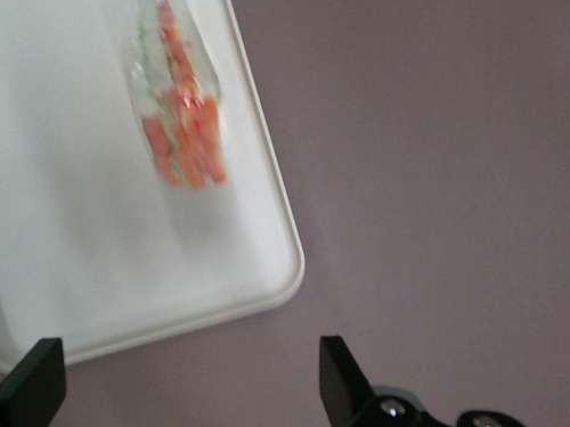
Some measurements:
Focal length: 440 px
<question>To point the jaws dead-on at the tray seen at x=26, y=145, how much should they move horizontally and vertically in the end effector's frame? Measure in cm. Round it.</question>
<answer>15 cm to the left, 6 cm up</answer>
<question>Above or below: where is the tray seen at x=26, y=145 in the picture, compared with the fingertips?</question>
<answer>above</answer>
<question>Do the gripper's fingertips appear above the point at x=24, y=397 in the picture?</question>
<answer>yes</answer>
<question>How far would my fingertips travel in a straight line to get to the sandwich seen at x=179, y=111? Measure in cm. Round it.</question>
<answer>21 cm</answer>
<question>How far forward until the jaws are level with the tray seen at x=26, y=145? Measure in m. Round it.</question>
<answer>0.21 m</answer>
